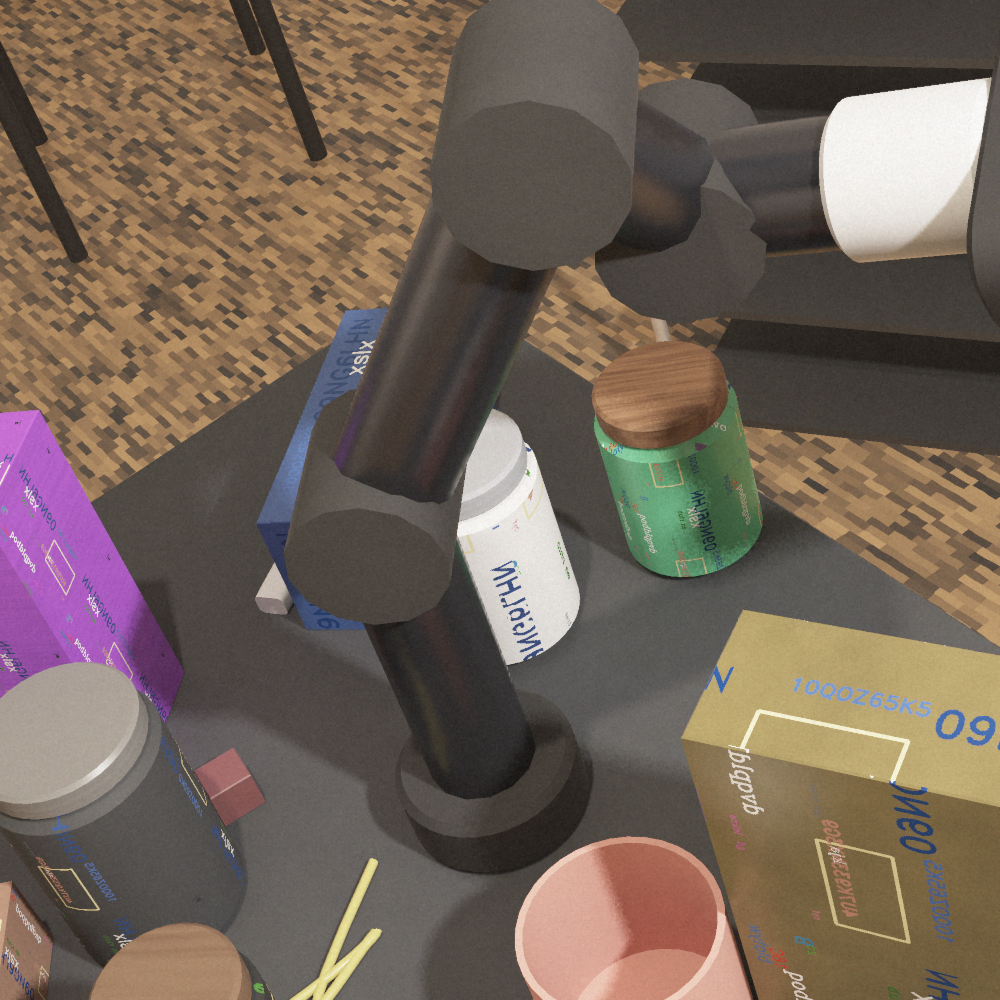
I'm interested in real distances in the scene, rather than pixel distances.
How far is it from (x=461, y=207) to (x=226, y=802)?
0.409 metres

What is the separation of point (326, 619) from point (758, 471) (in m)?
1.157

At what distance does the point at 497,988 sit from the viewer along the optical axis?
0.832 meters

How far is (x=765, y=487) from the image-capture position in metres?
2.081

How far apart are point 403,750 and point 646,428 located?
0.191 m

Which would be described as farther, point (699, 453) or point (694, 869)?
point (699, 453)

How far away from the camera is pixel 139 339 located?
2.589 m

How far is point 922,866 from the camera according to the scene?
2.123 feet

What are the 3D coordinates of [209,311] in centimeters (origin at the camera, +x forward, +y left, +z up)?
(259.5, 39.5, 25.7)

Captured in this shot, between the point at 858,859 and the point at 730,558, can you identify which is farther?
the point at 730,558

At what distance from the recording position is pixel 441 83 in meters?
2.874

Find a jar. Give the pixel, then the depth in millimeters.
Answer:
(110,810), 810 millimeters

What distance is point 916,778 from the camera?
2.028ft

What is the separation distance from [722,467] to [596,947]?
24.8 centimetres

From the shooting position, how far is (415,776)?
884 mm

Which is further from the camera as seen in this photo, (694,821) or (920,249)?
(694,821)

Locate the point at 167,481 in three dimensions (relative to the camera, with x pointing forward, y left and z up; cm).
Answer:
(114.4, 20.0, 1.1)

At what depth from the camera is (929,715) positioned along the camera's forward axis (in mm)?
635
